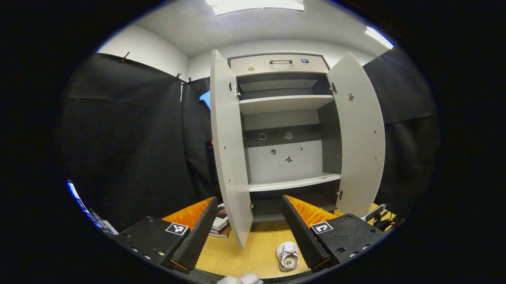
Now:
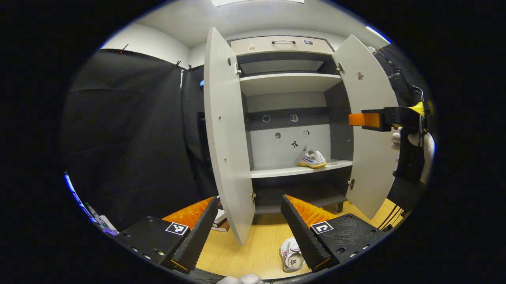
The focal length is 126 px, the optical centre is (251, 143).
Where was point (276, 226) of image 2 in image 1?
[272, 232]
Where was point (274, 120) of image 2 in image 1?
[269, 138]
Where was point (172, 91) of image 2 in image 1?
[173, 104]
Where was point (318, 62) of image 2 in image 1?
[313, 80]
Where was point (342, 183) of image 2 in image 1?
[331, 195]
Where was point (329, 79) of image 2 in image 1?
[322, 99]
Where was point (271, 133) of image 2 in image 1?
[267, 149]
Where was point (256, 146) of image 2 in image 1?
[253, 162]
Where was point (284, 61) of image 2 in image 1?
[280, 81]
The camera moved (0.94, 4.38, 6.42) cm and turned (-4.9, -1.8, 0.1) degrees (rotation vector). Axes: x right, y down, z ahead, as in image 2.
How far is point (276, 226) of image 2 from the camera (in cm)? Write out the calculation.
Same point in image 1: (272, 232)
Lens distortion: too large to triangulate
Depth ≈ 49.3 cm
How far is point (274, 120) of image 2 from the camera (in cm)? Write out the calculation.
Same point in image 1: (269, 138)
Lens distortion: small
Corrected for the turn = (269, 138) rotated by (4.9, 1.8, -0.1) degrees = (273, 127)
Shift in y = 127 - 120 = 7 px, too small to triangulate
Depth ≈ 68.9 cm
